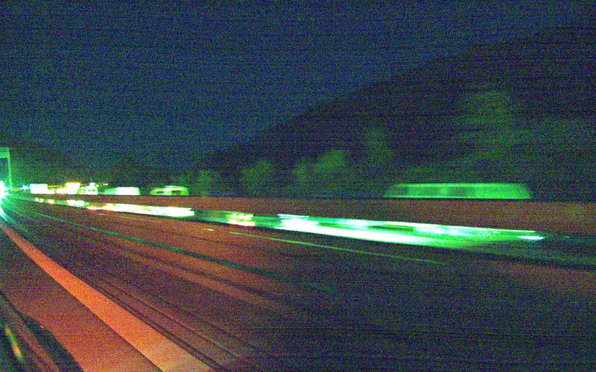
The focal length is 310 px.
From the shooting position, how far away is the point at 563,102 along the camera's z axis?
5944cm

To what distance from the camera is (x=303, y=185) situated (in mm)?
34636

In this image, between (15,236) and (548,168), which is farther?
(548,168)

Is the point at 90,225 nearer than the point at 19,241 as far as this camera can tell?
No

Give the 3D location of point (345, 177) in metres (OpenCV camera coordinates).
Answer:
(5.44, -0.81, 32.71)

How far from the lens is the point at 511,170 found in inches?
871

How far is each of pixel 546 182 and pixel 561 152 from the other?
3.34m

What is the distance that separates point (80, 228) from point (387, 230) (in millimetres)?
12143

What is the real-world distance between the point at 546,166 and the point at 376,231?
28.4 m

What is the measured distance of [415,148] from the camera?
79.5m

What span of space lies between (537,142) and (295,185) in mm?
22565

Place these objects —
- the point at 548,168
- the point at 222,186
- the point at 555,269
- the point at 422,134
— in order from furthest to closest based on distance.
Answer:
the point at 422,134
the point at 222,186
the point at 548,168
the point at 555,269

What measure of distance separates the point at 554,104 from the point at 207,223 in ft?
255

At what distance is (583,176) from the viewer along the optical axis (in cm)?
2215

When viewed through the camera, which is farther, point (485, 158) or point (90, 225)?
point (485, 158)

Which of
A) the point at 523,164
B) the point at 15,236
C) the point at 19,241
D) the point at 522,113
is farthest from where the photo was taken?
the point at 522,113

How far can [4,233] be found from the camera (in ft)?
36.9

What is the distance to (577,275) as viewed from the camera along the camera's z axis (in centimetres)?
142

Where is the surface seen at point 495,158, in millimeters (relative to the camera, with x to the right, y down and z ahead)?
(14982, -1921, 22970)

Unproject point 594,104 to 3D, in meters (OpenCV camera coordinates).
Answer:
(60.09, -15.67, 61.85)

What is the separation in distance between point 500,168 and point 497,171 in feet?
8.56

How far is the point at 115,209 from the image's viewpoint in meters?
5.76

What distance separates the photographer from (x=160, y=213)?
21.3ft
